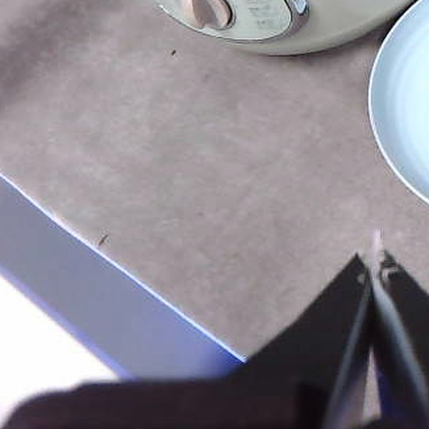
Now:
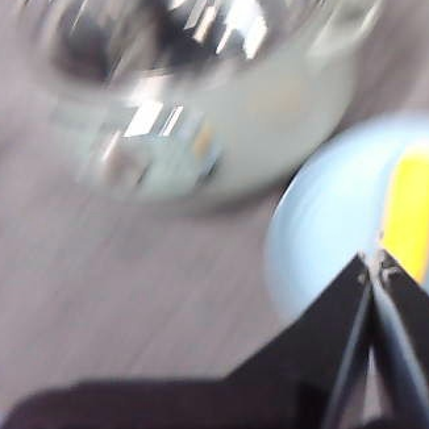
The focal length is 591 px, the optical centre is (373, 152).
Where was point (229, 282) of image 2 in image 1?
[326, 139]
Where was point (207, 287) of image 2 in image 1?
[303, 144]
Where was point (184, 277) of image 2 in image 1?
[280, 132]
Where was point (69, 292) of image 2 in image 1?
[167, 142]
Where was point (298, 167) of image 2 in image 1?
[401, 9]
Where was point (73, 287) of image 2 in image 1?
[170, 137]
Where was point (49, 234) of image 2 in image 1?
[143, 82]
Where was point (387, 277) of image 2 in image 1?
on the gripper
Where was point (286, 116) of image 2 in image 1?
out of view
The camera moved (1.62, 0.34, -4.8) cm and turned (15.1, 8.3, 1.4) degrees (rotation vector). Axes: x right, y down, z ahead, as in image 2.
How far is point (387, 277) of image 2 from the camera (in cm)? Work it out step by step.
Match in image 1: it moves with the camera, so can't triangulate
Depth ≈ 11.5 cm
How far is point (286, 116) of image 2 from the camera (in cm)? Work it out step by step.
Match in image 1: out of view, so can't triangulate
Depth ≈ 43.4 cm
